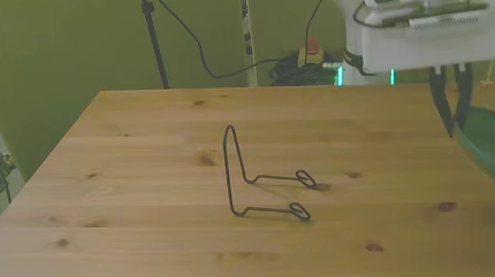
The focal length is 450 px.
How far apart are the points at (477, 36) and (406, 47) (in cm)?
7.7
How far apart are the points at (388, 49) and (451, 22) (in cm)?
7.6
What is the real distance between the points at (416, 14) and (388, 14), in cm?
3.1
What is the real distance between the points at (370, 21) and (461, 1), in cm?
10.0
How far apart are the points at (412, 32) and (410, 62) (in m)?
0.035
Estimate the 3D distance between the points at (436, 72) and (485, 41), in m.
0.064
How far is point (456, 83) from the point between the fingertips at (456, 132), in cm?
7.0
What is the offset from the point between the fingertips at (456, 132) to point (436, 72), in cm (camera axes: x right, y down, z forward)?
-3.5, -7.2, -3.4
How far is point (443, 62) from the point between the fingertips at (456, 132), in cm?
10.0
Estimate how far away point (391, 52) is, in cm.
53.1
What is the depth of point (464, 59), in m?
0.512
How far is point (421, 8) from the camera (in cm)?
50.3
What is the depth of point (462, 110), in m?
0.542
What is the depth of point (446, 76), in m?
0.531
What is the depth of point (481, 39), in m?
0.498
